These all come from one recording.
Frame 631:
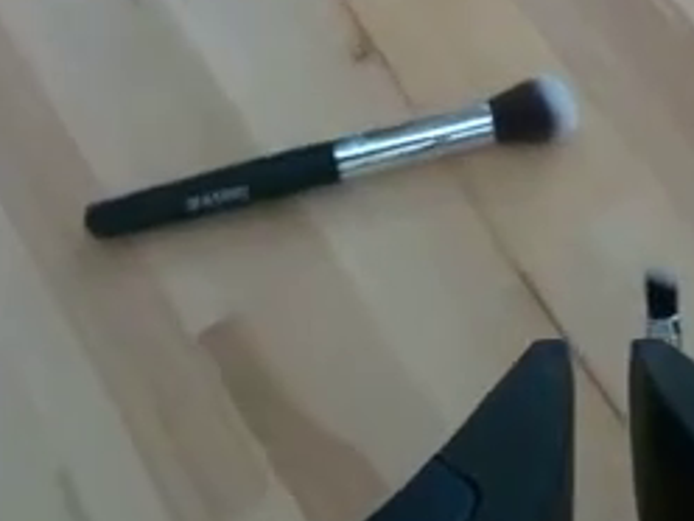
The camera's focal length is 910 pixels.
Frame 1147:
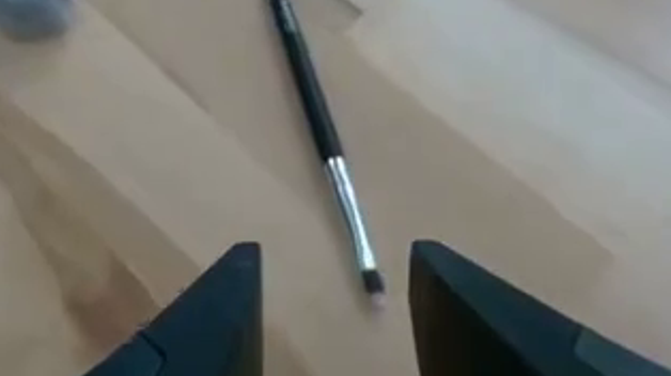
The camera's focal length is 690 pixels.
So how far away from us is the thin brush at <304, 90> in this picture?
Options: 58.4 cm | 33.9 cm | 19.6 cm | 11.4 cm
19.6 cm

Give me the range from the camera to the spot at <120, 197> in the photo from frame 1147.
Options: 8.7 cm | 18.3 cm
18.3 cm

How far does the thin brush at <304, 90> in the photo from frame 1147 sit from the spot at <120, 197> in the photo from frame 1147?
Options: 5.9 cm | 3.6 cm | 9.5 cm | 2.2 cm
5.9 cm

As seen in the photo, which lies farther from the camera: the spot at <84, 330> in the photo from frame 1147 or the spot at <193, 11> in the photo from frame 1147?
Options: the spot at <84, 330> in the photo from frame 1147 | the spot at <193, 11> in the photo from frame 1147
the spot at <193, 11> in the photo from frame 1147

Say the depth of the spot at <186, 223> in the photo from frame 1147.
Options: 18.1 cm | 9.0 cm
18.1 cm

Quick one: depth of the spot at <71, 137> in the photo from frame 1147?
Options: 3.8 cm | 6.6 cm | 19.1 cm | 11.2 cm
19.1 cm

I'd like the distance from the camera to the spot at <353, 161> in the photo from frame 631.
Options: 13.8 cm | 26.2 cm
26.2 cm

